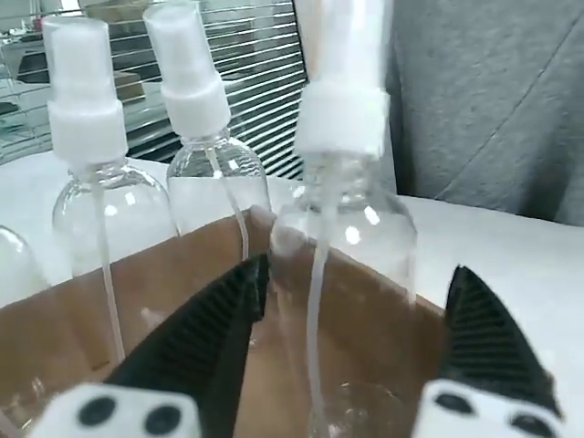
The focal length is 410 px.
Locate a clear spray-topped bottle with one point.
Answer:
(341, 119)

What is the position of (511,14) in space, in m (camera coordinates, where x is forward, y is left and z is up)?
(0.231, -0.119, 0.115)

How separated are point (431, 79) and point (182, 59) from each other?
180 mm

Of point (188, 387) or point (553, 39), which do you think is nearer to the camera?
point (188, 387)

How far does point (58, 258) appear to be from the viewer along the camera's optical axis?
0.307 metres

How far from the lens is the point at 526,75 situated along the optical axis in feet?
0.794

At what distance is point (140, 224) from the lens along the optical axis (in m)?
0.160

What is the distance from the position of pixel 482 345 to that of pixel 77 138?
0.442ft

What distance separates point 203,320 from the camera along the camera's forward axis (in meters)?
0.099

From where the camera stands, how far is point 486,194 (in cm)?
29.3

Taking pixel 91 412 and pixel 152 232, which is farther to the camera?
pixel 152 232

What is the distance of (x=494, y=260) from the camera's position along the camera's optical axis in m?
0.246

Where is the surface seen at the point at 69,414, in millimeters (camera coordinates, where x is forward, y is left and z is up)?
(70, 39, -33)

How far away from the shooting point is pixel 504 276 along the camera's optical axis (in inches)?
9.11

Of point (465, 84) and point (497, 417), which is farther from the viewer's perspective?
point (465, 84)

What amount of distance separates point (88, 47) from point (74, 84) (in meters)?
0.012

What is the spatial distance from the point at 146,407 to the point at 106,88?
10.7cm

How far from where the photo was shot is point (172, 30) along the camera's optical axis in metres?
0.143
